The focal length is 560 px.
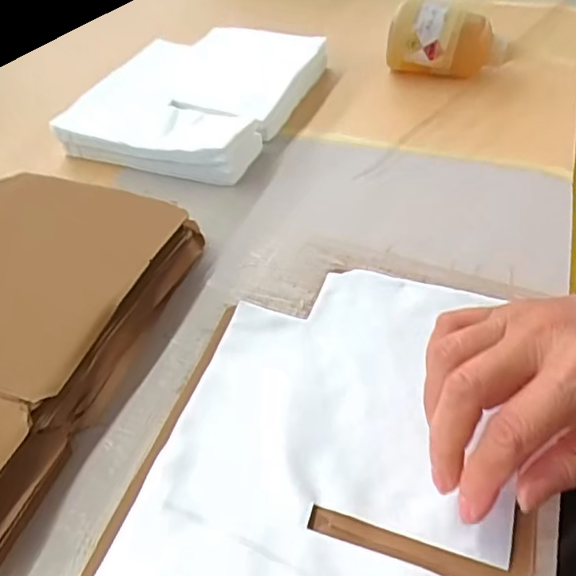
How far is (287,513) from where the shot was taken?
10.60 inches

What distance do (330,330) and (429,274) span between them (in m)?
0.089

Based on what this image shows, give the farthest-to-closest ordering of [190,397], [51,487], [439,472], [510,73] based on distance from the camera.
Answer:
[510,73] > [190,397] > [51,487] > [439,472]

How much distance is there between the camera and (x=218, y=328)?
358mm

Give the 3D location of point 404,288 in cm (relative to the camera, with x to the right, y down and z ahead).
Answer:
(7.7, 0.0, 36.7)

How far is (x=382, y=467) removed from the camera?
0.934 feet

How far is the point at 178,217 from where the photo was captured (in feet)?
1.281

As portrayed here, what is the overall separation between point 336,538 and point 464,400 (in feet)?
0.297

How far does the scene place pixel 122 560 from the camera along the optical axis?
25.9 cm

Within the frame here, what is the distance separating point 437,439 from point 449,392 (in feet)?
0.075

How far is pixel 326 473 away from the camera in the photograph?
11.16 inches

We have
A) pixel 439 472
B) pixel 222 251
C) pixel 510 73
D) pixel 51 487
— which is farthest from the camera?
pixel 510 73

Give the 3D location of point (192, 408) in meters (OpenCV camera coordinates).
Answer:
(-0.055, 0.069, 0.320)

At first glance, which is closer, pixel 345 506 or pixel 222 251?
pixel 345 506

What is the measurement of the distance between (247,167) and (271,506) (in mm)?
313

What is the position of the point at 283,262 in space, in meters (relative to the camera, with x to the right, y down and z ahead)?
(-0.003, -0.018, 0.395)

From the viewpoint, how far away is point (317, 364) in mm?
328

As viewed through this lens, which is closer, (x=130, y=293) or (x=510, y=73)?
(x=130, y=293)

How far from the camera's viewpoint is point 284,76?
0.616 m

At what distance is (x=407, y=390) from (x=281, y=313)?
96 millimetres

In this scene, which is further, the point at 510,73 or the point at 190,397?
the point at 510,73

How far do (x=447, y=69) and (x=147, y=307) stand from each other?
39.0cm

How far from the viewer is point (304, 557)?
0.254m
